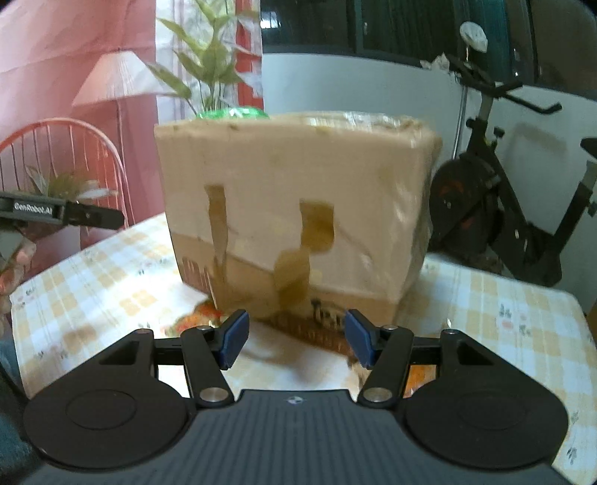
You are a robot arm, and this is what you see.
**Question:** Find out if point (293, 309) is farther than 610 millimetres from the camera
**Answer:** No

**Question:** What distance separates point (241, 240) from the camera? Roughly is fine. Write numbers in words.
**Answer:** Two hundred sixty-five millimetres

**Question:** What's the range from the camera to point (215, 224)? Roughly is fine. Write numbers in words.
**Answer:** Two hundred eighty millimetres

**Question:** How far away from the viewer does point (156, 168) sit? Roughly is fine. Write numbers in words.
**Answer:** Six hundred thirty-six millimetres

**Question:** Of the two, point (460, 85) and point (377, 458), which is closest to the camera?
**Answer:** Point (377, 458)

